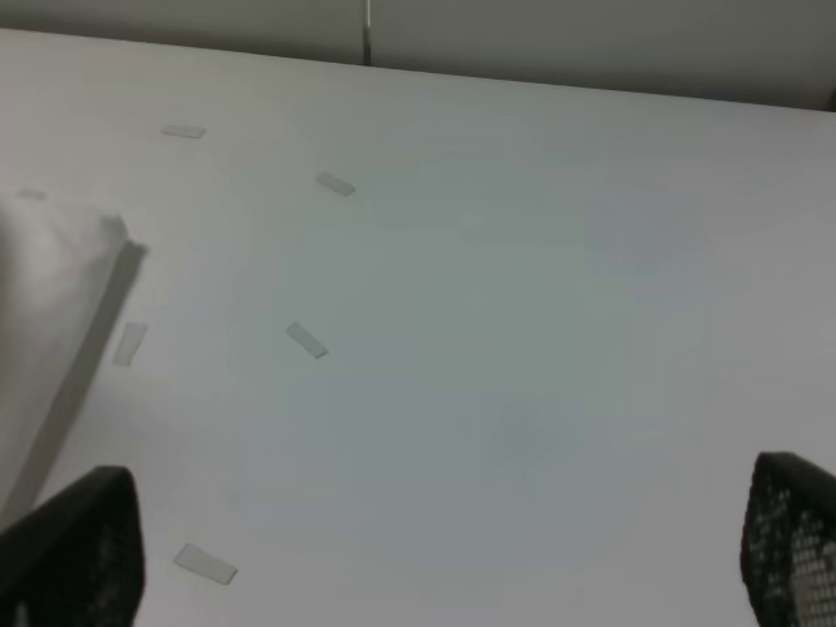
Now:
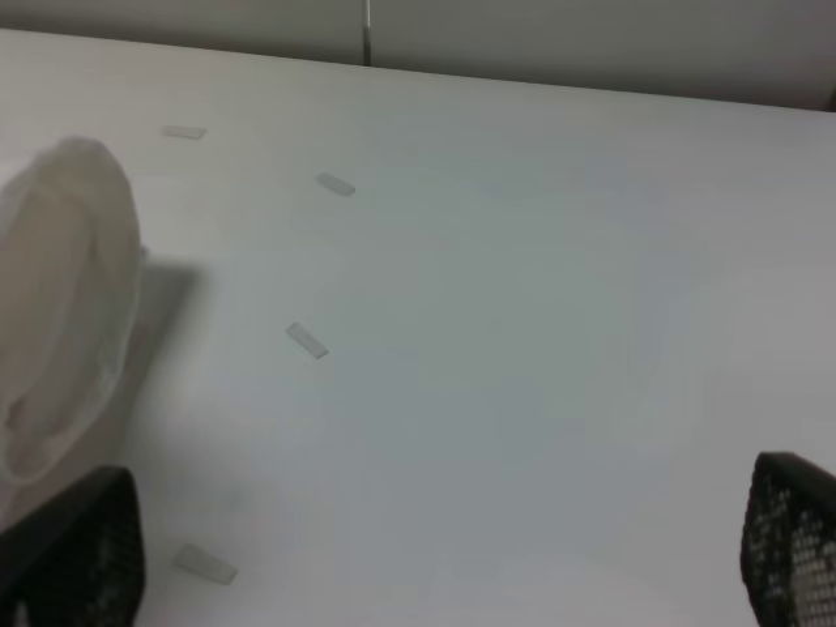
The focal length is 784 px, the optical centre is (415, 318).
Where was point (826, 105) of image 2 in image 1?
[826, 104]
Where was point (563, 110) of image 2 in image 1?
[563, 109]
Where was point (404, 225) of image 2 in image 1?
[403, 224]
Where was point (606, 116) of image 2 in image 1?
[606, 116]
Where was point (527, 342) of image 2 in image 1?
[526, 341]
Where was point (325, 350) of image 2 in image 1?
[325, 350]
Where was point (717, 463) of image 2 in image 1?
[718, 462]
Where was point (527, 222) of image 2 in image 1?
[526, 221]
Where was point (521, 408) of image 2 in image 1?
[521, 407]
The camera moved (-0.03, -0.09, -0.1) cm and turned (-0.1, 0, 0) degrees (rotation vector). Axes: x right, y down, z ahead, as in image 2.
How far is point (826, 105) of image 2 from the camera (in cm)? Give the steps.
Same point in image 1: (826, 104)
Lens distortion: small
With the camera's turn undone = (826, 104) rotated by (0.1, 0, 0) degrees = (826, 103)
Shift in y = 103 - 105 = -2 px, too small to triangulate
Depth ~ 66.3 cm
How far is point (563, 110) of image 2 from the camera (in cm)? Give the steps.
Same point in image 1: (563, 109)
Lens distortion: small
With the camera's turn undone = (563, 109) rotated by (0.1, 0, 0) degrees = (563, 108)
Shift in y = 108 - 110 = -2 px, too small to triangulate
Depth ~ 61.3 cm
